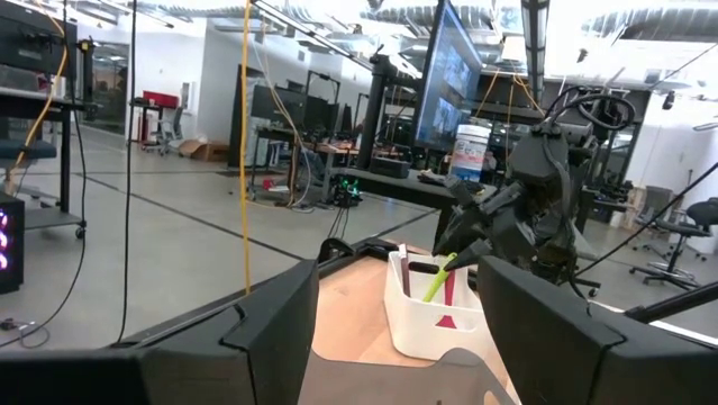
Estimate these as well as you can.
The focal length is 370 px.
measured depth of the spot at <116, 100>	5.4 m
measured depth of the spot at <616, 75>	4.8 m
measured depth of the spot at <73, 289>	2.0 m
measured depth of the spot at <325, 285>	0.6 m
measured depth of the spot at <329, 268>	0.7 m
measured depth of the spot at <61, 276>	2.1 m
d(the spot at <329, 268>, the spot at <61, 276>)	2.2 m
line length the spot at <325, 285> to the spot at <116, 100>	6.2 m
